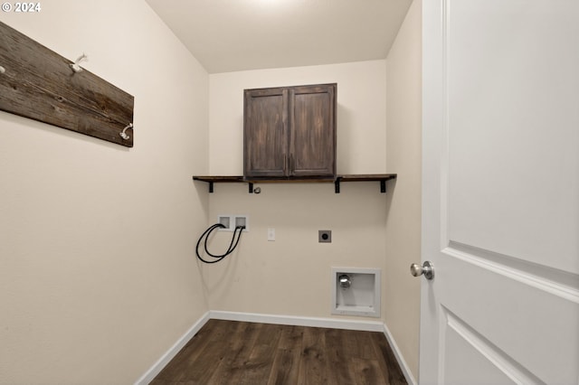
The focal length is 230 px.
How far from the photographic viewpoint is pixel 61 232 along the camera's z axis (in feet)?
3.42

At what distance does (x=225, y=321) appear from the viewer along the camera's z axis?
7.56 feet

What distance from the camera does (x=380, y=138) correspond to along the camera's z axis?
2182mm

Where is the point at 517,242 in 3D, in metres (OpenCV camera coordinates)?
(0.48, 0.11, 0.49)

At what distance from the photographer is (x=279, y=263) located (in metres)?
2.29

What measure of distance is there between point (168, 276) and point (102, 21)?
1619 mm

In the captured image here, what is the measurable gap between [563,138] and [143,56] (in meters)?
1.98

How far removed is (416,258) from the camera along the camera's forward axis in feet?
4.66

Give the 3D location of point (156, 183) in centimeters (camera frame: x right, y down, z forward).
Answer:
(-94, -6, 165)

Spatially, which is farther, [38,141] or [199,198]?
[199,198]

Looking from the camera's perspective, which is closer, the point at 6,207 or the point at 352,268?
the point at 6,207

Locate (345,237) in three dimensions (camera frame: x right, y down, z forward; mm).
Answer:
(528, 425, 2221)

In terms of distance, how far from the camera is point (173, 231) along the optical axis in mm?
1819

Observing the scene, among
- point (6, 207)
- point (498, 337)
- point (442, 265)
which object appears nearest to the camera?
point (498, 337)

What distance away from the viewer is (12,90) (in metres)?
0.86

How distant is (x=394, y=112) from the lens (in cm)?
189

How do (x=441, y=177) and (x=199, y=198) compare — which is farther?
(x=199, y=198)

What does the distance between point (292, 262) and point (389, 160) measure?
1.30m

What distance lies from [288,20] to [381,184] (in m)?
1.52

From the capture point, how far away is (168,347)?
176cm

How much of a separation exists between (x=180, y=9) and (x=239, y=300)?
2450 millimetres

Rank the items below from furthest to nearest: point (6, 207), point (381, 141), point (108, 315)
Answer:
point (381, 141), point (108, 315), point (6, 207)

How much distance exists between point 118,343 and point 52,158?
106 cm
